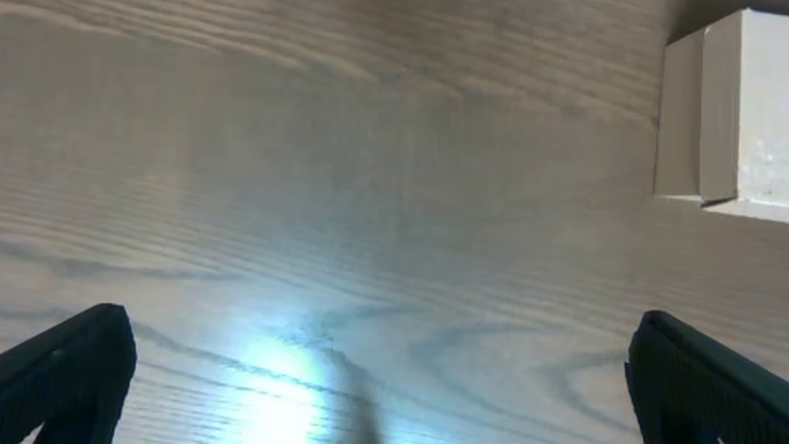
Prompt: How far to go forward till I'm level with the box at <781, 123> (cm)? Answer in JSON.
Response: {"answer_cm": 26.4}

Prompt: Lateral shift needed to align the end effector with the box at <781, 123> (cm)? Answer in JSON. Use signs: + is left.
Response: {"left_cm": -27.5}

